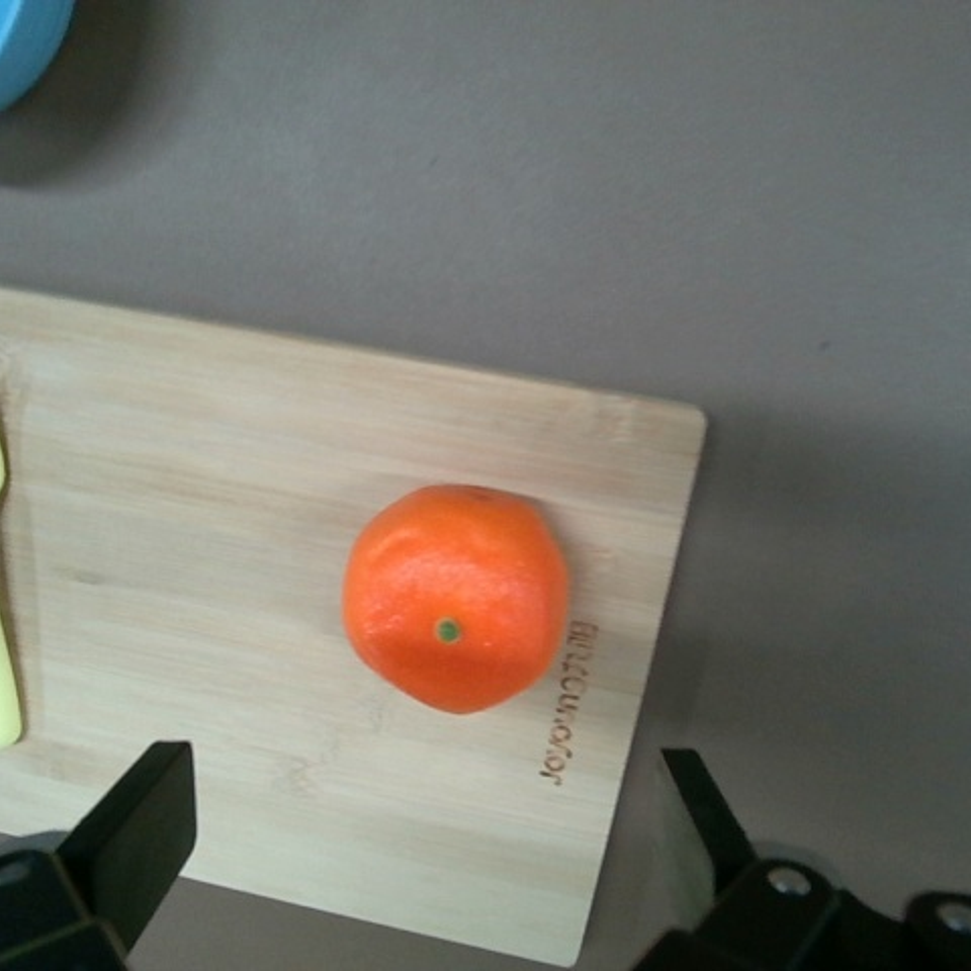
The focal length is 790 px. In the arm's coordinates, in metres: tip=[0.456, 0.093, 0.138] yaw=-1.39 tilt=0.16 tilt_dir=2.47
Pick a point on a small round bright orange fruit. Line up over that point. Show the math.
Small round bright orange fruit: at (452, 595)
Spot straight below the gripper: (473, 644)
Gap right in the image ≈ -0.006 m
Gap up in the image ≈ 0.015 m
Image right, in the arm's axes = (cos(yaw), sin(yaw)) = (cos(-1.39), sin(-1.39)) = (0.180, -0.984)
Image up, in the arm's axes = (-sin(yaw), cos(yaw)) = (0.984, 0.180)
Move = gap right × image right + gap up × image up = -0.006 × (0.180, -0.984) + 0.015 × (0.984, 0.180) = (0.014, 0.009) m
Target = tip + move = (0.456, 0.093) + (0.014, 0.009) = (0.470, 0.102) m
Length of the move = √(0.014² + 0.009²) = 0.017 m
Lined up already (within 0.02 m)? 0.017 < 0.02, so yes
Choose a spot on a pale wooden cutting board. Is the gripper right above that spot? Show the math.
Pale wooden cutting board: at (229, 609)
Spot straight below the gripper: (473, 644)
Gap right in the image ≈ -0.103 m
Gap up in the image ≈ -0.010 m (as if seen from straight overhead; perspective puts the point's pixel above the landing spot)
Image right, in the arm's axes = (cos(yaw), sin(yaw)) = (cos(-1.39), sin(-1.39)) = (0.180, -0.984)
Image up, in the arm's axes = (-sin(yaw), cos(yaw)) = (0.984, 0.180)
Move = gap right × image right + gap up × image up = -0.103 × (0.180, -0.984) + (-0.010) × (0.984, 0.180) = (-0.028, 0.100) m
Target = tip + move = (0.456, 0.093) + (-0.028, 0.100) = (0.428, 0.193) m
Length of the move = √((-0.028)² + 0.100²) = 0.104 m
Lined up (within 0.02 m)? 0.104 ≥ 0.02, so no
